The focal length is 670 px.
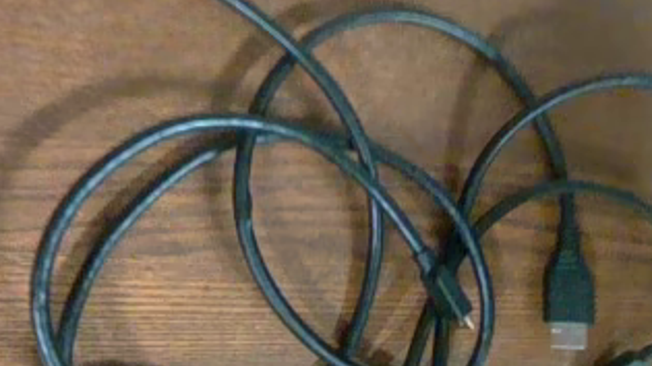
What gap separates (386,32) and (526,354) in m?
0.145

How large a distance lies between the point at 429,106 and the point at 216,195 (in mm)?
92

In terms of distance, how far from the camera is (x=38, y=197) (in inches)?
8.65

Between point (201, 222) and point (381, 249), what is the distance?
0.219 feet

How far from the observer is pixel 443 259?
0.861 ft

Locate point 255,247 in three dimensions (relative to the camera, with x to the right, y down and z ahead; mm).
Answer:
(-23, 22, 230)

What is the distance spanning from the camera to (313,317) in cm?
24.7

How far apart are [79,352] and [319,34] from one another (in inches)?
5.41

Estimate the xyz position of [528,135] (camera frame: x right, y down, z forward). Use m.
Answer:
(0.087, -0.020, 0.284)

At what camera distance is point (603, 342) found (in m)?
0.290

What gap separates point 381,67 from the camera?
263 millimetres

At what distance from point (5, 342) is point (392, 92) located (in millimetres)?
160

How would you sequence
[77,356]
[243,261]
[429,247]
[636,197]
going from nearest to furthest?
[77,356] < [243,261] < [429,247] < [636,197]

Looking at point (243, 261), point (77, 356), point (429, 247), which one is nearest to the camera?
point (77, 356)

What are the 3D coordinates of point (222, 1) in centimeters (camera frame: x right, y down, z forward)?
(-3.5, -6.2, 23.5)

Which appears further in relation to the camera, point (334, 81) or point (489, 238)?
point (489, 238)

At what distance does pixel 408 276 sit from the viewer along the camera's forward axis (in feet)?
0.856

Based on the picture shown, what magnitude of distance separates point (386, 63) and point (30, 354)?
16.2 cm

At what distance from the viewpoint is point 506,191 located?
0.912 ft

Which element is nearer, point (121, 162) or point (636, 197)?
point (121, 162)

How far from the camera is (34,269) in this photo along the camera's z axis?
0.681ft

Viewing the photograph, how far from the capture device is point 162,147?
23.3 cm

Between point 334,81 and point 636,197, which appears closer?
point 334,81
